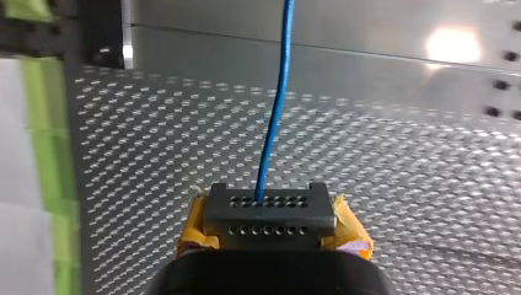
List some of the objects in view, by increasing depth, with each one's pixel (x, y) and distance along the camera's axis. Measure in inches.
black metal bracket: [82, 31], 16.6 in
green tape: [44, 78], 17.6 in

